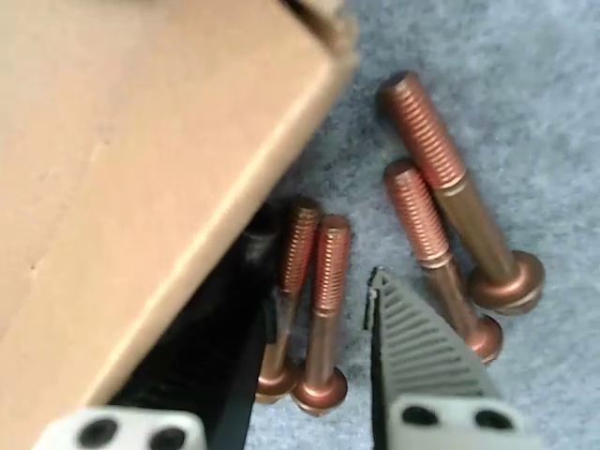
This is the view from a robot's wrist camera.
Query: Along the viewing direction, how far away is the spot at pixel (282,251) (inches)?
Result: Depth: 4.8 inches.
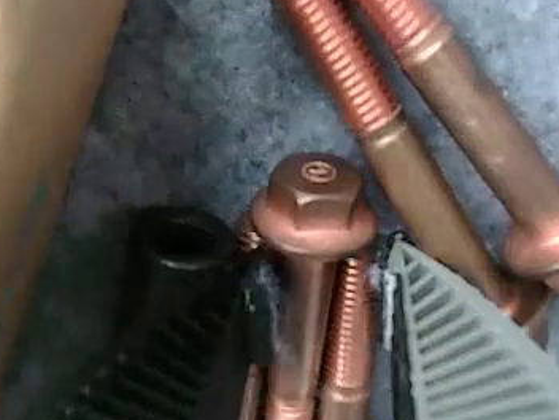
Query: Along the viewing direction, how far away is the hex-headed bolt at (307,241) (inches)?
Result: Depth: 4.3 inches.
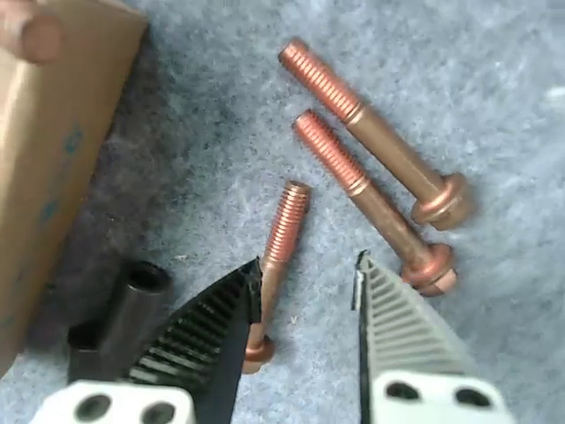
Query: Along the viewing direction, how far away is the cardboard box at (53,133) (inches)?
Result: Depth: 3.6 inches.
